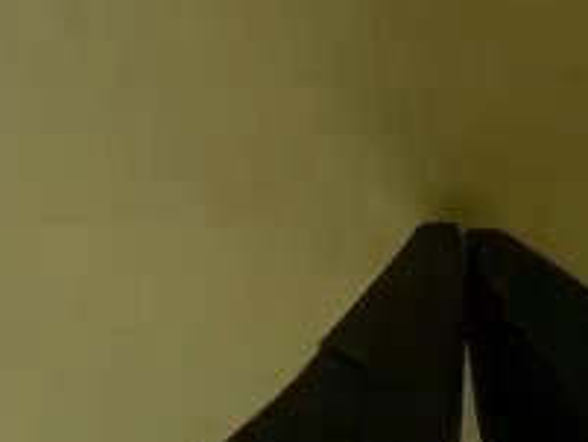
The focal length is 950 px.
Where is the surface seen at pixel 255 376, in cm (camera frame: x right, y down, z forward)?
(-0.4, 1.8, 11.3)

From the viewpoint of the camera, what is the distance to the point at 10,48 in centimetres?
11.3

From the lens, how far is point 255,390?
114mm

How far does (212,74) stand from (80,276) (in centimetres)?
2.9

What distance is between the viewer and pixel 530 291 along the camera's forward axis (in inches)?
3.39

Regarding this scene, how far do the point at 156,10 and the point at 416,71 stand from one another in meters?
0.031

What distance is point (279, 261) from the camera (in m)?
0.109

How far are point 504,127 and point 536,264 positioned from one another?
0.016 m

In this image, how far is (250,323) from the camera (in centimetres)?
11.2

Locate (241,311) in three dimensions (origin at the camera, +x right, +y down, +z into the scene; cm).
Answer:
(-0.6, 1.0, 11.2)

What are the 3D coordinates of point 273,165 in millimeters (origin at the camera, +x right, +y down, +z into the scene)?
(-2, -6, 107)

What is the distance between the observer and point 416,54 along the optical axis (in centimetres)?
10.0

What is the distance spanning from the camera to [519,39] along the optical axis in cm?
9.7

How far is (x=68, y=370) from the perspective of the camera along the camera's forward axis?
11.9cm

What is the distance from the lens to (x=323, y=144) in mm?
105

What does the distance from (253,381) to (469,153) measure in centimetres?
3.7

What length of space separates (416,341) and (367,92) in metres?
0.035
